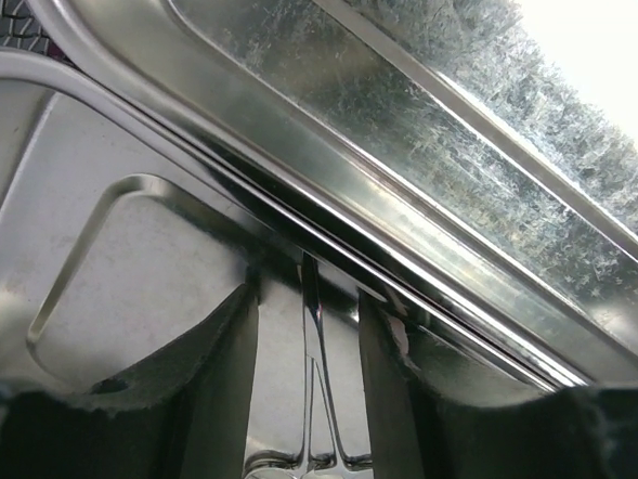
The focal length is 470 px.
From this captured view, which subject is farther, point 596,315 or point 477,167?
point 596,315

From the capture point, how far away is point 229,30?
123 millimetres

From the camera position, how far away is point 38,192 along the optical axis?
146 millimetres

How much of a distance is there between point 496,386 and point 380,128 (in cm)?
8.3

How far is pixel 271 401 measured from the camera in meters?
0.183

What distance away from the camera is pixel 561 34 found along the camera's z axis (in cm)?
11.9

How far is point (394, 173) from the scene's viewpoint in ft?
0.459

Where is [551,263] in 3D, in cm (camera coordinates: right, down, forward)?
(7.5, 0.8, 15.2)

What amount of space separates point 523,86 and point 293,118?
0.207ft

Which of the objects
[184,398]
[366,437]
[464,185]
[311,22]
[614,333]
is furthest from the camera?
[366,437]

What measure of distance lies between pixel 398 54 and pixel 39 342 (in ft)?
0.531

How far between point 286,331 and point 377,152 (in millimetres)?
72

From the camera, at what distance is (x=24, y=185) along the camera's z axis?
0.145 metres

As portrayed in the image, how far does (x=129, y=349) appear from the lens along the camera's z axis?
174 millimetres

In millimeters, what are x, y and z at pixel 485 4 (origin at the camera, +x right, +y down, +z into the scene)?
(42, -59, 117)

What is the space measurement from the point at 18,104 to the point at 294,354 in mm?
118

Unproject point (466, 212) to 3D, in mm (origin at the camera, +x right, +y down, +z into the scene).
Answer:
(45, -8, 145)

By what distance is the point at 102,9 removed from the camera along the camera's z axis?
89mm

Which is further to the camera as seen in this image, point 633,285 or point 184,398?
point 633,285

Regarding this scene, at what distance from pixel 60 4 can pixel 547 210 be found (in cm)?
13.5

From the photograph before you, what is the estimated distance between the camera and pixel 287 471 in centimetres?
19.9

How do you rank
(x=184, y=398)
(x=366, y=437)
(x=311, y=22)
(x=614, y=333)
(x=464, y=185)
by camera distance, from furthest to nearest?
(x=366, y=437) > (x=614, y=333) > (x=464, y=185) > (x=311, y=22) > (x=184, y=398)

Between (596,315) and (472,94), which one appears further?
(596,315)
